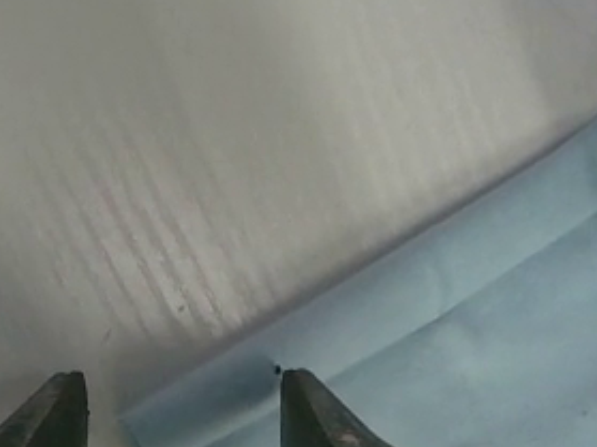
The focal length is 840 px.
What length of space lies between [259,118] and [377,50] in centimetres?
2.9

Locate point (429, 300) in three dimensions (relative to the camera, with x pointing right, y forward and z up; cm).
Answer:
(2.6, 17.6, -1.6)

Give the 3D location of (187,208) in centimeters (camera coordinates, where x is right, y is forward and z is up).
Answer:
(-2.1, 15.5, 0.3)

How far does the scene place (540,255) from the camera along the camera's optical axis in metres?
0.189

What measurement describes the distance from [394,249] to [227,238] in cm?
3.6

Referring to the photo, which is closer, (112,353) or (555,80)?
(112,353)

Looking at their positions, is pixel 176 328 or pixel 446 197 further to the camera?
pixel 446 197

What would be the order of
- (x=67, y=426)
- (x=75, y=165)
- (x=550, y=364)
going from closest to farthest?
(x=67, y=426) < (x=75, y=165) < (x=550, y=364)

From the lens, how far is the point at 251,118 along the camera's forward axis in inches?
6.32

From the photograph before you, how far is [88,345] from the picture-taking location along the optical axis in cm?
14.7

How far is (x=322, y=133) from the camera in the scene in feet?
0.547

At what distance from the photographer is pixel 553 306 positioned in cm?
19.1

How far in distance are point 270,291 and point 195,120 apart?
36 millimetres

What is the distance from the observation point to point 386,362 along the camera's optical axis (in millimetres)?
173

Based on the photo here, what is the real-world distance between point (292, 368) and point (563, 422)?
7.4cm

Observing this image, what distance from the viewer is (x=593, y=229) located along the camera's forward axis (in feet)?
0.641

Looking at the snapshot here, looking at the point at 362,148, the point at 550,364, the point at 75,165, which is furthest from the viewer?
the point at 550,364

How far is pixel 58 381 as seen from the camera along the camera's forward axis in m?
0.129

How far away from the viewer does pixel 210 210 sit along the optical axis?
0.157 metres

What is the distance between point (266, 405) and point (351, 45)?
72 mm

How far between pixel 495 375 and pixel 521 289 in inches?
0.76

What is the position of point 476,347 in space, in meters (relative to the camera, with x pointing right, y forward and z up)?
(0.037, 0.182, -0.027)

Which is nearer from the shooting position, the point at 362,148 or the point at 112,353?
the point at 112,353
